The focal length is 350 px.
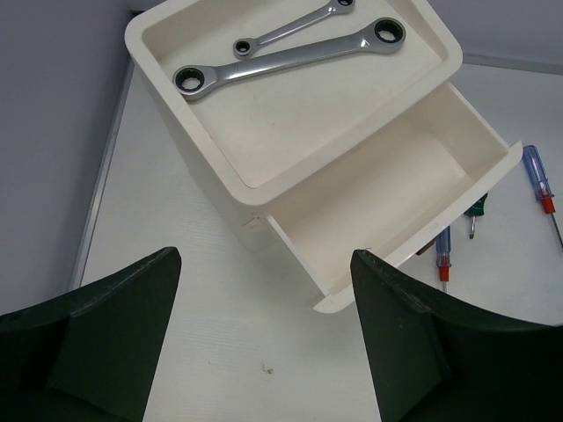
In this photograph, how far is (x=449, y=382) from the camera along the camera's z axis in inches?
2.59

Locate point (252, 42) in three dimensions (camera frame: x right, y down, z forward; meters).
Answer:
(-0.025, -0.167, 0.328)

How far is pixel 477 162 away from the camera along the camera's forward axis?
1.216ft

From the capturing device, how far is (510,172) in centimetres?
57.7

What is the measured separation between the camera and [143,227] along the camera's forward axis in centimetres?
52.6

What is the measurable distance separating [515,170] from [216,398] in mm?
598

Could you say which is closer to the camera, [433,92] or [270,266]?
[433,92]

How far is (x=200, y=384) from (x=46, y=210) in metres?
0.32

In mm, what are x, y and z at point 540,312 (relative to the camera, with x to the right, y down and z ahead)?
(400, 146, 517)

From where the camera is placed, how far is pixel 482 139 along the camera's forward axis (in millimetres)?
353

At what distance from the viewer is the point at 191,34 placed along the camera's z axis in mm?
325

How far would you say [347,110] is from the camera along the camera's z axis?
0.32 meters

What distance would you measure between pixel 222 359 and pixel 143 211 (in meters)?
0.25

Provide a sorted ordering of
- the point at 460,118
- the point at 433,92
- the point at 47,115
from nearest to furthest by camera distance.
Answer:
1. the point at 433,92
2. the point at 460,118
3. the point at 47,115

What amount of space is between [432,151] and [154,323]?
37.5 cm

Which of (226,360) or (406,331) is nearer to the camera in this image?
(406,331)

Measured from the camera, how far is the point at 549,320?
0.52 m

